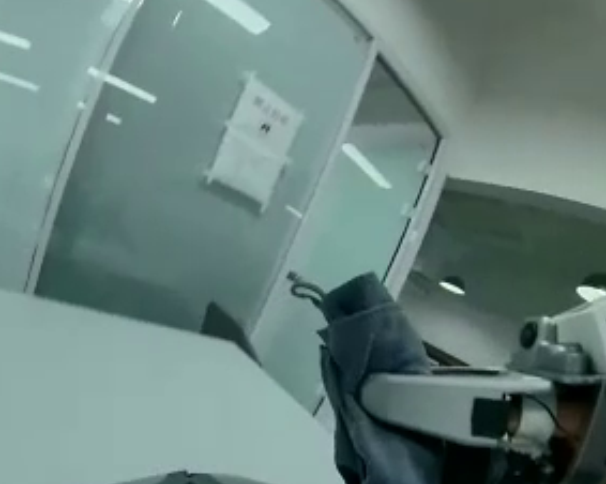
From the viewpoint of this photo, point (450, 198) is 3.27 m away.
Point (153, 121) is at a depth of 1.19 m.
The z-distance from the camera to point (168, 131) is 1.24 m.
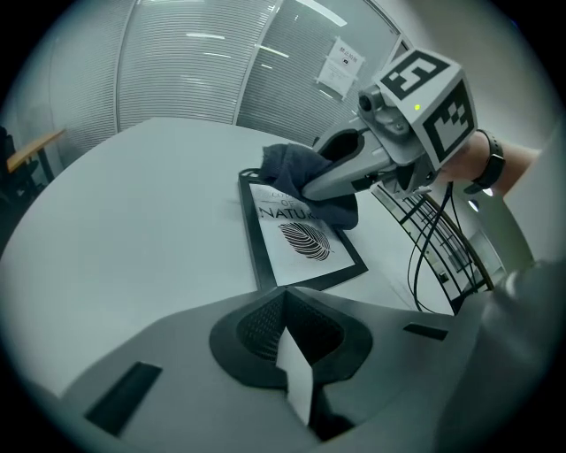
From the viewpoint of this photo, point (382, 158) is 0.09 m away.
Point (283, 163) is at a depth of 0.13 m.
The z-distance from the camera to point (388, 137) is 0.09 m.
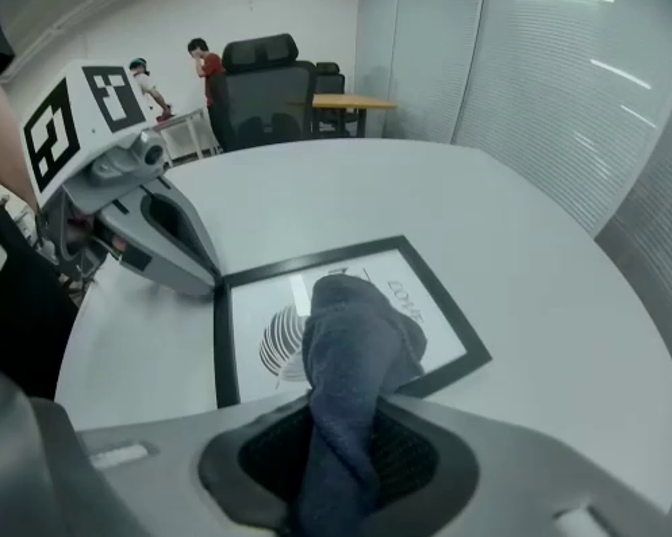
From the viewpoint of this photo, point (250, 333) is 0.15 m away.
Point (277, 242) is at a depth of 0.23 m.
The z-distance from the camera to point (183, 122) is 2.29 m.
